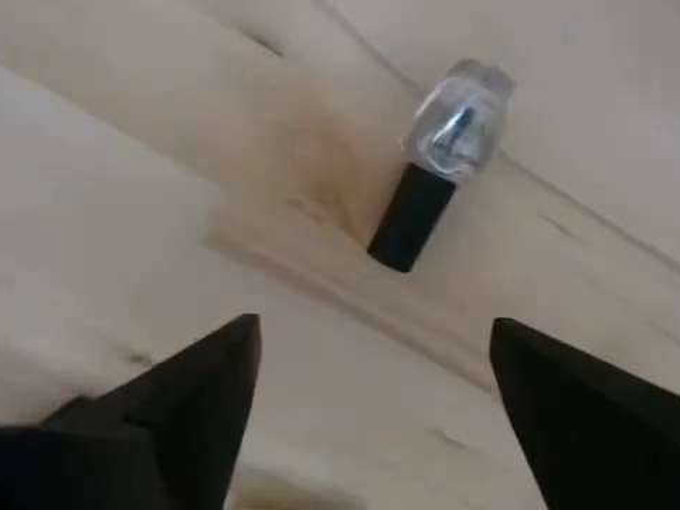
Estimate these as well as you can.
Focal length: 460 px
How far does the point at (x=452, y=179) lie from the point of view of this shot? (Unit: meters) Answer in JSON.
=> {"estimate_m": 0.144}
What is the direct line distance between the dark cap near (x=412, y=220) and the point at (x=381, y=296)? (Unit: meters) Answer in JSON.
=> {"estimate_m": 0.033}
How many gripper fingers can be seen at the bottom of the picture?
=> There are two gripper fingers.
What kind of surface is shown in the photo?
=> It is a pale wooden surface with visible grain and knots.
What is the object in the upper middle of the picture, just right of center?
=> a small clear bottle with a black cap
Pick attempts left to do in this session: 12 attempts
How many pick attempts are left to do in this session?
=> There are 12 attempts left to do.
